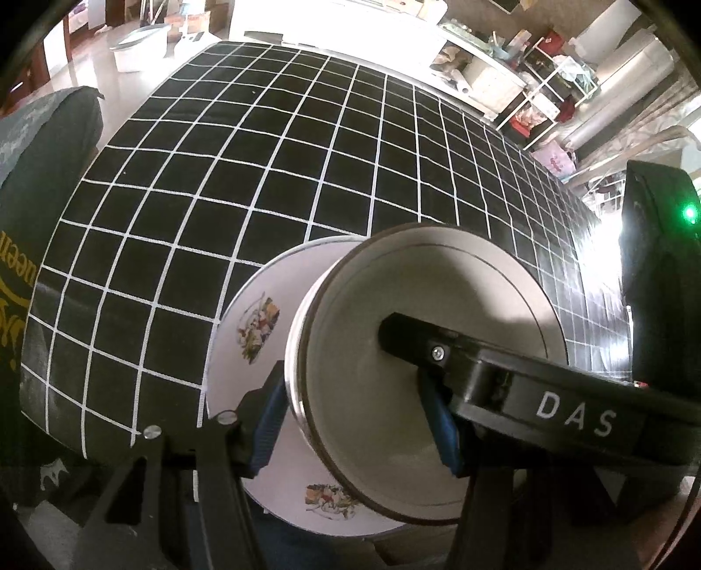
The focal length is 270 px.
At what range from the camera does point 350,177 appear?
8.97 inches

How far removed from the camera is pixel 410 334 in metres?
0.099

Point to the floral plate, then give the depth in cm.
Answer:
(246, 351), 11.8 cm

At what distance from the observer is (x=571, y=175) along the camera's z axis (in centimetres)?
132.6

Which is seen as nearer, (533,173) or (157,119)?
(157,119)

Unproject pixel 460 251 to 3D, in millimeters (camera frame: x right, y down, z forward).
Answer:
(48, -19, 115)

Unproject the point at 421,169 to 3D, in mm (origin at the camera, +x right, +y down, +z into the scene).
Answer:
(73, -136, 266)

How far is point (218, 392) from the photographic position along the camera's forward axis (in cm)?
10.7

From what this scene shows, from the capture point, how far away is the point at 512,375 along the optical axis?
5.9 cm

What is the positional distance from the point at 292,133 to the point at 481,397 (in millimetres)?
261

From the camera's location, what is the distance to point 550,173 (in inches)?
17.71

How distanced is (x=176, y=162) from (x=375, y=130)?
0.212 metres

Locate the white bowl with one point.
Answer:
(438, 316)

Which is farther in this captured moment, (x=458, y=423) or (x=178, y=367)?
(x=178, y=367)

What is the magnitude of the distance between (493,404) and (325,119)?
29.2 cm

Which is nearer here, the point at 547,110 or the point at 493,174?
the point at 493,174

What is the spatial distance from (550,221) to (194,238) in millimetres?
500

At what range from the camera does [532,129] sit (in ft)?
4.208

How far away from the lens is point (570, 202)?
448 millimetres

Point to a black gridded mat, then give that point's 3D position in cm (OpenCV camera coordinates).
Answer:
(263, 176), at (-7.5, -9.8, 19.8)
